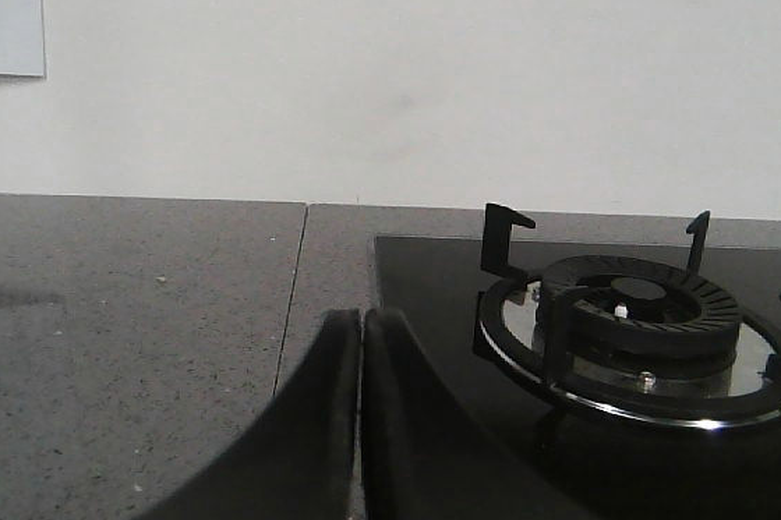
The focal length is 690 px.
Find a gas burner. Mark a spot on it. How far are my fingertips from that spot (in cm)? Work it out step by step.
Where the fingertips would meet: pixel (367, 362), depth ≈ 12.0 cm
Gas burner: pixel (633, 340), depth ≈ 37.1 cm
Ahead = object depth - fingertip depth = 37.1 - 12.0 = 25.1 cm
Right of the fingertips ≈ 14.2 cm
Down from the fingertips ≈ 5.0 cm
Distance = √(ahead² + right² + down²) = √(25.1² + 14.2² + 5.0²) = 29.3 cm
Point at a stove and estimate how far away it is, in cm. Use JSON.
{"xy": [639, 370], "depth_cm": 37.1}
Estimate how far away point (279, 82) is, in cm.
65.3
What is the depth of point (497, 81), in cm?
65.8
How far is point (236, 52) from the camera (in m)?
0.643
